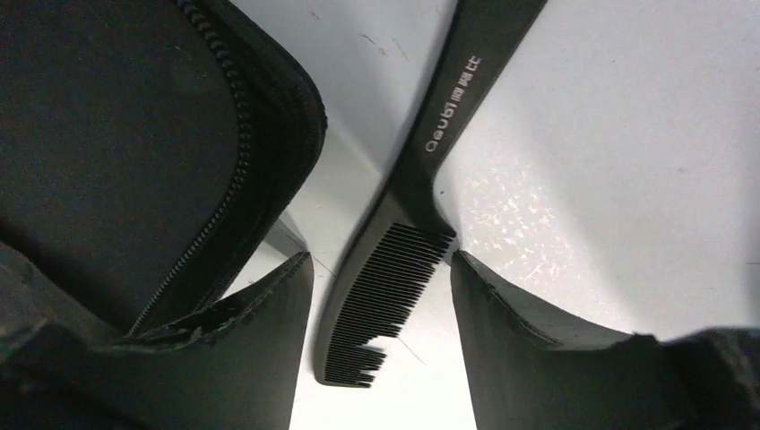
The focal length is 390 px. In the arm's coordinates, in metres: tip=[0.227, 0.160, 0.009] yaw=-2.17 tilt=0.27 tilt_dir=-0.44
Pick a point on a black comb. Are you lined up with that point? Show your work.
Black comb: pixel (400, 246)
Going straight down, the gripper lands at: (382, 258)
Offset right in the picture ≈ 0.007 m
Offset up in the picture ≈ 0.006 m
Picture right, in the arm's axes = (cos(yaw), sin(yaw)) = (cos(-2.17), sin(-2.17)) = (-0.564, -0.826)
Picture up, in the arm's axes = (-sin(yaw), cos(yaw)) = (0.826, -0.564)
Move = offset right * picture right + offset up * picture up = 0.007 * (-0.564, -0.826) + 0.006 * (0.826, -0.564) = (0.001, -0.009) m
Target = tip + move = (0.227, 0.160) + (0.001, -0.009) = (0.228, 0.151) m
Distance to move = sqrt(0.001^2 + (-0.009)^2) = 0.009 m
Lined up (within 0.02 m)? 0.009 < 0.02, so yes
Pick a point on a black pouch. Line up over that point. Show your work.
Black pouch: pixel (165, 121)
Going straight down, the gripper lands at: (382, 258)
Offset right in the picture ≈ -0.047 m
Offset up in the picture ≈ 0.069 m
Picture right, in the arm's axes = (cos(yaw), sin(yaw)) = (cos(-2.17), sin(-2.17)) = (-0.564, -0.826)
Picture up, in the arm's axes = (-sin(yaw), cos(yaw)) = (0.826, -0.564)
Move = offset right * picture right + offset up * picture up = -0.047 * (-0.564, -0.826) + 0.069 * (0.826, -0.564) = (0.084, 0.000) m
Target = tip + move = (0.227, 0.160) + (0.084, 0.000) = (0.311, 0.160) m
Distance to move = sqrt(0.084^2 + 0.000^2) = 0.084 m
Already lined up (within 0.02 m)? 0.084 >= 0.02, so no
